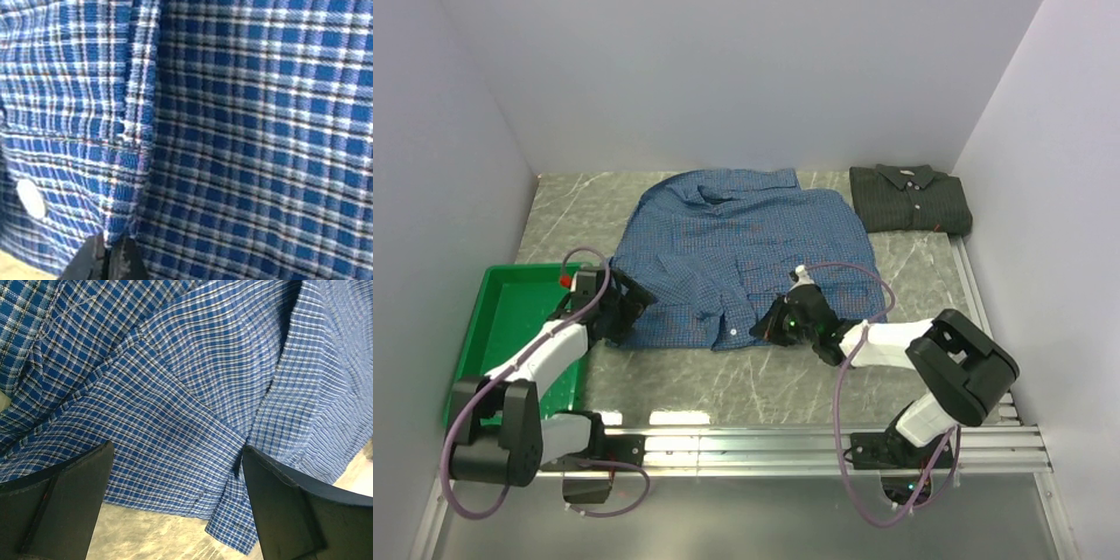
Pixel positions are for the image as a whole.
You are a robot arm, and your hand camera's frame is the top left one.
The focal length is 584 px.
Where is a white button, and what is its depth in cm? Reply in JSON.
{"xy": [31, 197], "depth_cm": 17.7}
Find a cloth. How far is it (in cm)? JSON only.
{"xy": [357, 49], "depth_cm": 12.9}
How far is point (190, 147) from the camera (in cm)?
16.5
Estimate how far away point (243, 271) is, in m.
0.159
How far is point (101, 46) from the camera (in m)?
0.148
